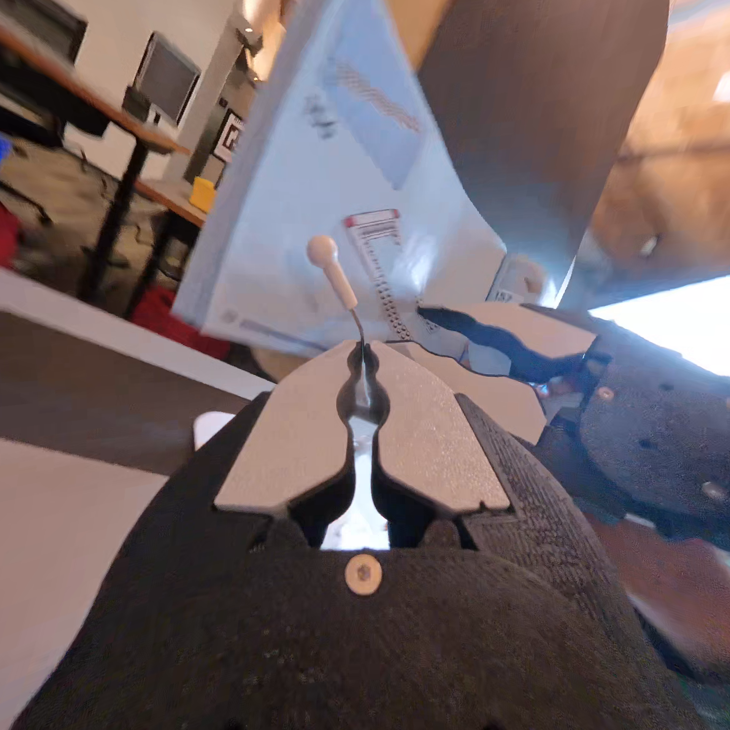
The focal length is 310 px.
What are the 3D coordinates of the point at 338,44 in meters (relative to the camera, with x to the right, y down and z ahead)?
(-0.008, -0.103, 0.098)

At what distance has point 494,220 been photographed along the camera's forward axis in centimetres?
21.7

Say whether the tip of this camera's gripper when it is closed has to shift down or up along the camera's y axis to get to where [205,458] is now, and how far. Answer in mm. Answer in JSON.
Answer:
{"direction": "down", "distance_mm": 32}

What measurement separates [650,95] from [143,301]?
4.132 metres

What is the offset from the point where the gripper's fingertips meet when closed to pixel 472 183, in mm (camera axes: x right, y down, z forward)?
(70, -109, 56)

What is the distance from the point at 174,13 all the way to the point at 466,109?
4588 mm

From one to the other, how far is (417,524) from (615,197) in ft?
17.130

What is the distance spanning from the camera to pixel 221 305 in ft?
0.338

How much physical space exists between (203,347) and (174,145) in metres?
0.934

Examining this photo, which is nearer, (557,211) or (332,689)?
(332,689)

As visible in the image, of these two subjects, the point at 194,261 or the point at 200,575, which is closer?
the point at 200,575

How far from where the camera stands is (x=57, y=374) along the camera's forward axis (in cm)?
25.0

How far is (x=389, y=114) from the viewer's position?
4.85 inches

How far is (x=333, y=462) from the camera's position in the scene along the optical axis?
0.073 meters

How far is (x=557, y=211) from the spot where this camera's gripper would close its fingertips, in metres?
0.226

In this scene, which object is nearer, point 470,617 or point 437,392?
point 470,617

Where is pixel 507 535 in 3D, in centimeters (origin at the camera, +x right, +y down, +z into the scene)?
(2.8, 3.3, 5.9)

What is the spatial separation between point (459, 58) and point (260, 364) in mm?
204

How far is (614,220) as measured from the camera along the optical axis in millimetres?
4107

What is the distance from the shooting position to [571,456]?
11.8 centimetres

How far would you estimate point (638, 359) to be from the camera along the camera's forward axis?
5.26 inches

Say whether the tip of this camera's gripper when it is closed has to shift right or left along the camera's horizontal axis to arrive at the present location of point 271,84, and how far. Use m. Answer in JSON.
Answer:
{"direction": "left", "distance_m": 0.029}

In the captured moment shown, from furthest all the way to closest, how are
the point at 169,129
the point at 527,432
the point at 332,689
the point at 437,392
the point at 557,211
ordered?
the point at 169,129 > the point at 557,211 > the point at 527,432 > the point at 437,392 > the point at 332,689

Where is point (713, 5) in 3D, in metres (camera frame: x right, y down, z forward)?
(1.626, -1.678, 1.428)

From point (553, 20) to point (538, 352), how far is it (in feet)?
0.757

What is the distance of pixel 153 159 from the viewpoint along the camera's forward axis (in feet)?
11.264

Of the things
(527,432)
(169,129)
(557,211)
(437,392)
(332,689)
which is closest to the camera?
(332,689)
